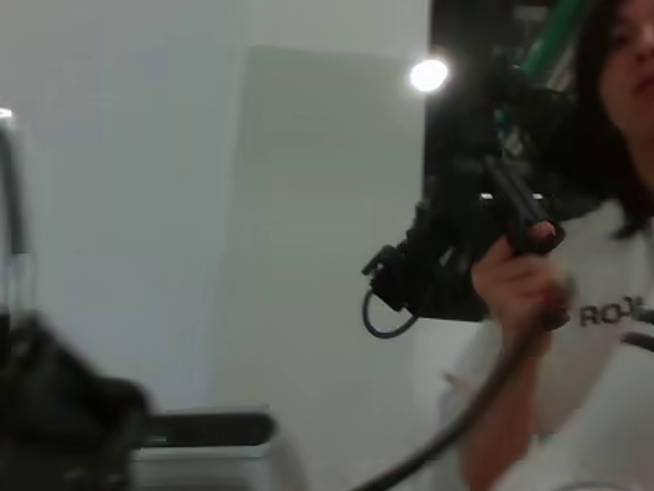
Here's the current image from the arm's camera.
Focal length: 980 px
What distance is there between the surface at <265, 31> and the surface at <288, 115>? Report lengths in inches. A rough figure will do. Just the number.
8
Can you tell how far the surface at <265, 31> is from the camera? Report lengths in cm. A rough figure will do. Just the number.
194
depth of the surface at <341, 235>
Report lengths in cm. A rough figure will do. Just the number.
181
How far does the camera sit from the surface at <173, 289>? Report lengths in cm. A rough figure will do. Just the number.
81
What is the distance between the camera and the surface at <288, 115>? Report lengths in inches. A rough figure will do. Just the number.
74
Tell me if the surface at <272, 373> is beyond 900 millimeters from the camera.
Yes
